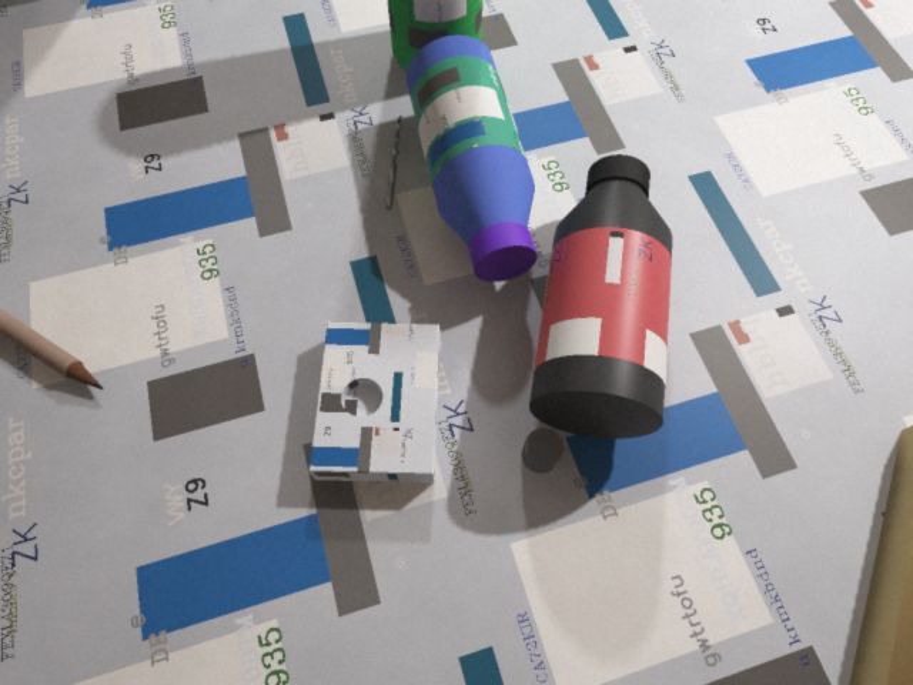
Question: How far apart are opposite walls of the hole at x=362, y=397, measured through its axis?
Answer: 1.8 centimetres.

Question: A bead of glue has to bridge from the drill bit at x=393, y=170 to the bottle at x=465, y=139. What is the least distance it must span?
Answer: 1.2 centimetres.

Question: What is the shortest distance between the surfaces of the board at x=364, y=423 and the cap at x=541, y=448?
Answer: 3.8 centimetres.

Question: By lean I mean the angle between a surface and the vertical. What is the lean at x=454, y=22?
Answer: 0°.

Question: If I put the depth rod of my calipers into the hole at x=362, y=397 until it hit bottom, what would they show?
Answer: 0.8 centimetres.

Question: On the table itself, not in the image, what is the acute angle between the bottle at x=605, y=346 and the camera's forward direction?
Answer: 10°.

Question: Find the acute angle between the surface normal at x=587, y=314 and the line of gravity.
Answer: 24°.

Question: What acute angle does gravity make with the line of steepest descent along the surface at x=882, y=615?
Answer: 0°.

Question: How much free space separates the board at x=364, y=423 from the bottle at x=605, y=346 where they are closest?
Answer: 4.0 centimetres.

